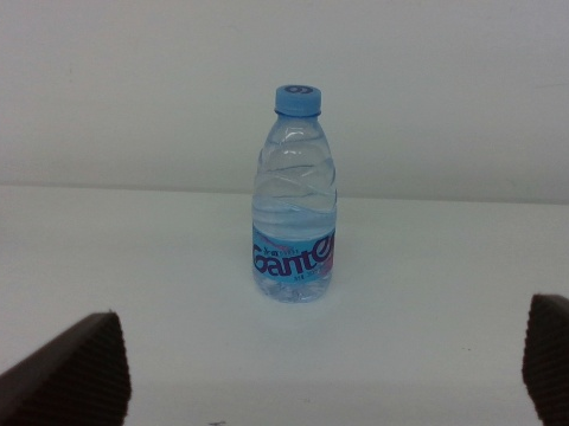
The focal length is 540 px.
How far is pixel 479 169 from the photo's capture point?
65.7 cm

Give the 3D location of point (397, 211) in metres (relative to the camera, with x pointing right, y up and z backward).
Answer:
(0.126, 0.002, -0.594)

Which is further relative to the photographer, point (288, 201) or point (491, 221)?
point (491, 221)

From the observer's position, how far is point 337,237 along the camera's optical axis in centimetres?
53.7

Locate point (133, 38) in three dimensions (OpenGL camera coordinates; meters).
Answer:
(-0.162, 0.188, -0.586)

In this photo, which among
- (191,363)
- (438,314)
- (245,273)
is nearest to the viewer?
(191,363)

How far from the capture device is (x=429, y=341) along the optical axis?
1.334ft

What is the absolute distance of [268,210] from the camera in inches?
15.60

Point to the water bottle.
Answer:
[296, 202]

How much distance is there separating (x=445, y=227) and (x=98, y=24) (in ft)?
1.399

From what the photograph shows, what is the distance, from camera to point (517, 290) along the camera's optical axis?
472mm

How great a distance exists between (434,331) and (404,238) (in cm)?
14.2

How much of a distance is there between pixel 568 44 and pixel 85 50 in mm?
526

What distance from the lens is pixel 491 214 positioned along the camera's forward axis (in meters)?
0.599

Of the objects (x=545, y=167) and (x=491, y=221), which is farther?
(x=545, y=167)

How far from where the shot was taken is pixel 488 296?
46.1 cm

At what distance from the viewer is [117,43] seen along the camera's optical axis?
1.934 ft

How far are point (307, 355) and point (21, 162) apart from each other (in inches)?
18.09
